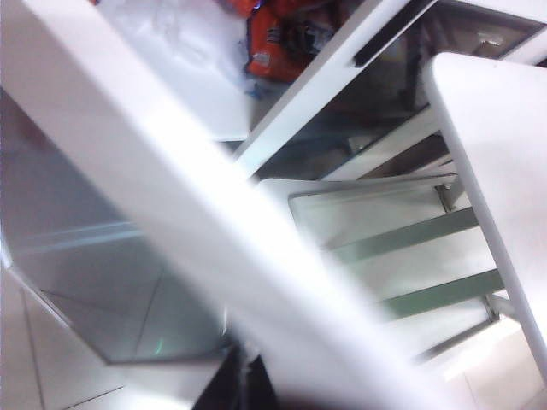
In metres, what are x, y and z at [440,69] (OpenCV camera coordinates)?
(0.179, -0.153, 0.437)

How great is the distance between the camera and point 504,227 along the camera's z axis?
391mm

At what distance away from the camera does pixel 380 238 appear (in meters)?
0.728

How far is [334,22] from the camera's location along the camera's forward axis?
70.3 cm

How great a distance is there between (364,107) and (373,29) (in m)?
0.230

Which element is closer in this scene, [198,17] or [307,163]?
[198,17]

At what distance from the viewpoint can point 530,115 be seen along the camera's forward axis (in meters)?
0.507

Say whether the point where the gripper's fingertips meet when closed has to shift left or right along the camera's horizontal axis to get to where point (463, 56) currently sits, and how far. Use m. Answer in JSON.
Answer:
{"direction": "right", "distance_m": 0.230}

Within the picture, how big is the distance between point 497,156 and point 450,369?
54.2 cm

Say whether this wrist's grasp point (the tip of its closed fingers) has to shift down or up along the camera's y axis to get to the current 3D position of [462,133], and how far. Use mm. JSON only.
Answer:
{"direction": "up", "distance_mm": 115}

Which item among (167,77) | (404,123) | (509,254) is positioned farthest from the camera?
(404,123)

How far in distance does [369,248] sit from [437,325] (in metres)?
0.270

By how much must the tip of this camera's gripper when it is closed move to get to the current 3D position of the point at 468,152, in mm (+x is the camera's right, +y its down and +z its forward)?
(206, -94, 312)

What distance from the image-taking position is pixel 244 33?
67.8 centimetres

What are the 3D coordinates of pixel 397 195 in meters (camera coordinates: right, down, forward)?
(0.276, -0.026, 0.923)

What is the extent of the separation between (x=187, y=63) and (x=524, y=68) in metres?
0.502

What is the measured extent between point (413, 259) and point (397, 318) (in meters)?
0.192

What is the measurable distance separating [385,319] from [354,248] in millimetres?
137

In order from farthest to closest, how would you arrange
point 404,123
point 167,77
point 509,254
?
point 404,123 → point 167,77 → point 509,254

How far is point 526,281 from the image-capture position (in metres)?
0.377

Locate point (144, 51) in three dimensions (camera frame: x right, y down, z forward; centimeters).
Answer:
(-20.9, -23.7, 59.7)

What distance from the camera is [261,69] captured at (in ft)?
2.140

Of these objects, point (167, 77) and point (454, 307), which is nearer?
point (167, 77)

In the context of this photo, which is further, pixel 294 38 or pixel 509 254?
pixel 294 38

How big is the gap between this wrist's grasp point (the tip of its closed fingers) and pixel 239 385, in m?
0.012

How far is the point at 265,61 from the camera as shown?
25.69 inches

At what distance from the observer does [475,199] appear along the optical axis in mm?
400
